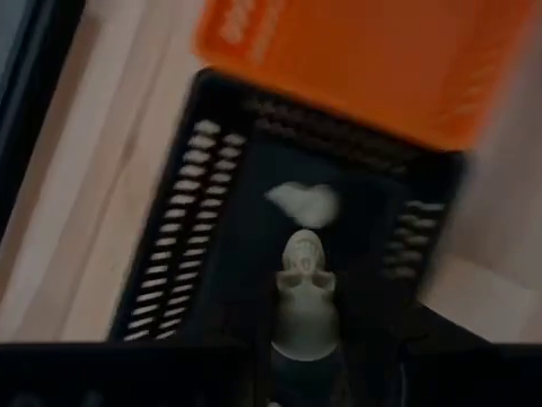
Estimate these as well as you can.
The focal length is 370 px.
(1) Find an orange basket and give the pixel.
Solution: 367,62
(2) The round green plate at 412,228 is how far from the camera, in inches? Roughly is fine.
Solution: I don't see a round green plate.
